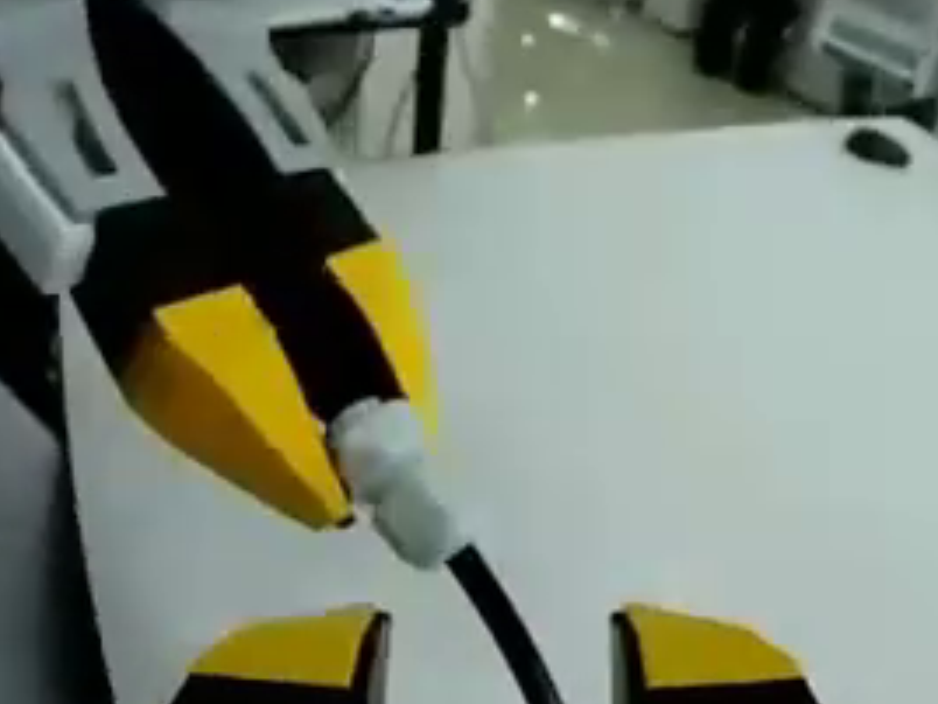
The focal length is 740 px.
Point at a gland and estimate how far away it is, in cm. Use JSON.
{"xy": [386, 478], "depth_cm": 13.0}
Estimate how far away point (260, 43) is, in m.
0.184
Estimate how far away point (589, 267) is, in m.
0.573
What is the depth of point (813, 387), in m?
0.480
